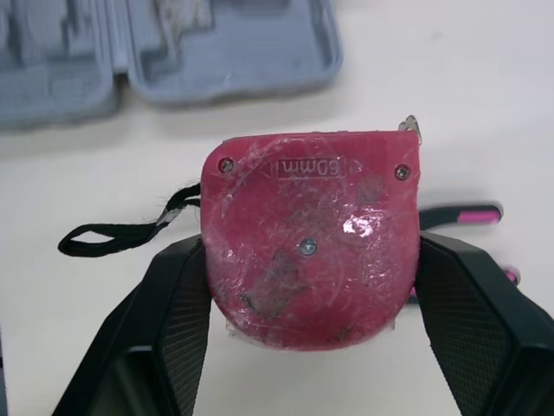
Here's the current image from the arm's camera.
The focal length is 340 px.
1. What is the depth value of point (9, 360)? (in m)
The distance from the camera to point (9, 360) is 0.175 m.
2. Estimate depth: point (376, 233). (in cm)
Measured from the camera, point (376, 233) is 8.7 cm away.
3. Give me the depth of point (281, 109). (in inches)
Measured from the camera, point (281, 109) is 8.5 in away.
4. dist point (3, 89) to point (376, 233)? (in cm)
The estimated distance from point (376, 233) to point (3, 89) is 21.7 cm.
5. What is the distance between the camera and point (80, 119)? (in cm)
The distance from the camera to point (80, 119) is 19.6 cm.
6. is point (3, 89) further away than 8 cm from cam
Yes
